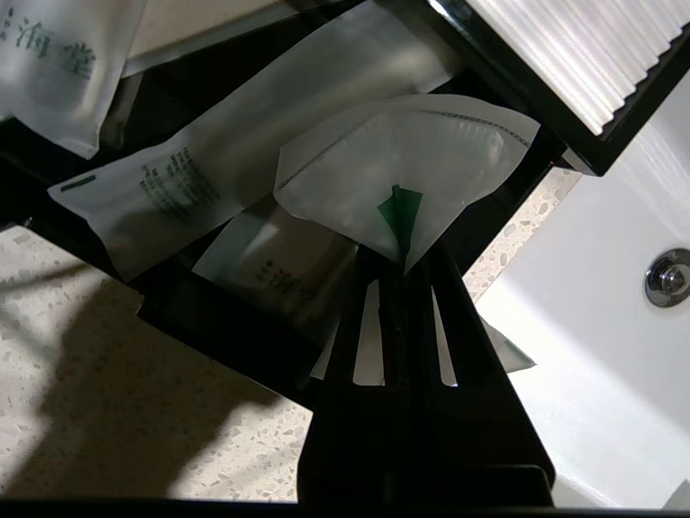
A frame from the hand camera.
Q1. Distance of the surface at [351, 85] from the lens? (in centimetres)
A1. about 15.2 cm

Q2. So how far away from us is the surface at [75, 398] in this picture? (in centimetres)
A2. about 20.1 cm

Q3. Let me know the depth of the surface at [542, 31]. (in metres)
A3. about 0.132 m

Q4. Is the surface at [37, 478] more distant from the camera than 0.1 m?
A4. yes

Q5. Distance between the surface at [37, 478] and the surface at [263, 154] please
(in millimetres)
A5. about 180 mm

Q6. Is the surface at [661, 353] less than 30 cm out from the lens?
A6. no

